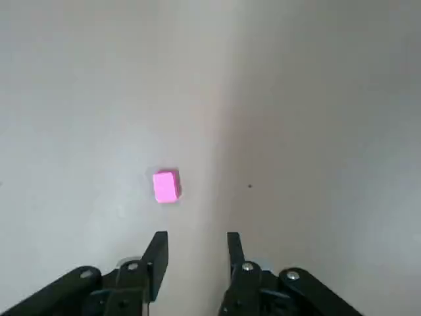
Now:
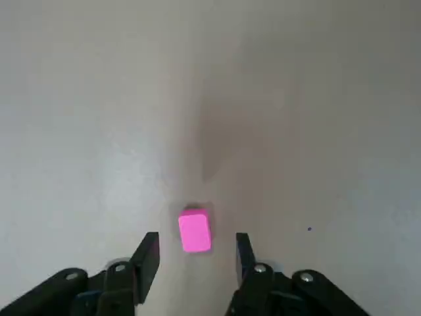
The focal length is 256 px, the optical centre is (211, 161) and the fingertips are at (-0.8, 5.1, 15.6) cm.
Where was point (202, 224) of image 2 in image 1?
[170, 180]
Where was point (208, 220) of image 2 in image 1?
[174, 178]
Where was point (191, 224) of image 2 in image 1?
[162, 180]
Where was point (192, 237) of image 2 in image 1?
[163, 190]
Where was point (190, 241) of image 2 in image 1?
[161, 193]
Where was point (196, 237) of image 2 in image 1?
[166, 190]
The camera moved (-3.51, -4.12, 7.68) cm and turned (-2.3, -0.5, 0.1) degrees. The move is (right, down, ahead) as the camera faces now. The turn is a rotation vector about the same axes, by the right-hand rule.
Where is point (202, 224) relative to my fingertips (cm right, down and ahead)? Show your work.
Match in image 1: (170, 180)
Lens distortion: small
Corrected for the turn = (170, 180) rotated by (2.3, 0.5, -0.1) degrees = (172, 170)
Disparity in y = 170 - 224 = -54 px
Pixels from centre = 170 - 161 = 9 px
Depth = (focal length * move down - pixels from centre * move ahead) / disparity = (256 * (-4.12) - 9 * 7.68) / (-54) = (-1054.72 - 69.12) / (-54) = -1123.84 / (-54) = 20.8 cm
Right of the camera = (x - centre x) * depth / focal length = (202 - 211) * 20.8 / 256 = -0.7 cm
Down from the camera = (y - centre y) * depth / focal length = (224 - 161) * 20.8 / 256 = 5.1 cm
From the fingertips = (right, down, depth) - fingertips = (-0.7, 5.1, 20.8) - (-0.8, 5.1, 15.6) = (0.1, 0.0, 5.2) cm
Between the fingers? no
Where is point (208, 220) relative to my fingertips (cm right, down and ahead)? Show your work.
Match in image 1: (174, 178)
Lens distortion: small
Corrected for the turn = (174, 178) rotated by (2.3, 0.5, -0.1) degrees = (176, 168)
Disparity in y = 168 - 220 = -52 px
Pixels from centre = 168 - 161 = 7 px
Depth = (focal length * move down - pixels from centre * move ahead) / disparity = (256 * (-4.12) - 7 * 7.68) / (-52) = (-1054.72 - 53.76) / (-52) = -1108.48 / (-52) = 21.3 cm
Right of the camera = (x - centre x) * depth / focal length = (208 - 211) * 21.3 / 256 = -0.2 cm
Down from the camera = (y - centre y) * depth / focal length = (220 - 161) * 21.3 / 256 = 4.9 cm
From the fingertips = (right, down, depth) - fingertips = (-0.2, 4.9, 21.3) - (-0.8, 5.1, 15.6) = (0.6, -0.2, 5.7) cm
Between the fingers? no
